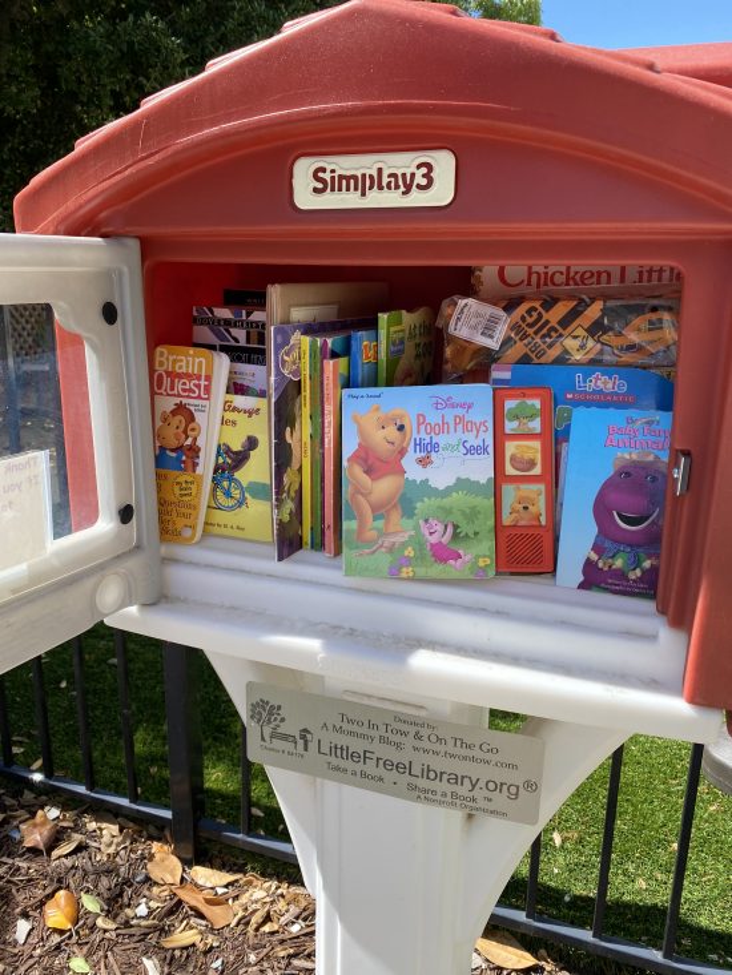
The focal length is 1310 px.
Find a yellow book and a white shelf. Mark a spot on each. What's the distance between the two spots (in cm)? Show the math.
Yellow book: at (305, 442), depth ≈ 123.6 cm
White shelf: at (433, 639), depth ≈ 115.4 cm
Gap across the image ≈ 21.1 cm
Depth gap = 123.6 − 115.4 = 8.2 cm
Distance = √(gap across the image² + depth gap²) = √(21.1² + 8.2²) = 22.6 cm
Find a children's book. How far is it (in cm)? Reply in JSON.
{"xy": [289, 426], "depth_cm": 122.2}
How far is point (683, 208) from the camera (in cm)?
99.4
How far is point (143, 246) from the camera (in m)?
1.191
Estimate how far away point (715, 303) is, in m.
1.024
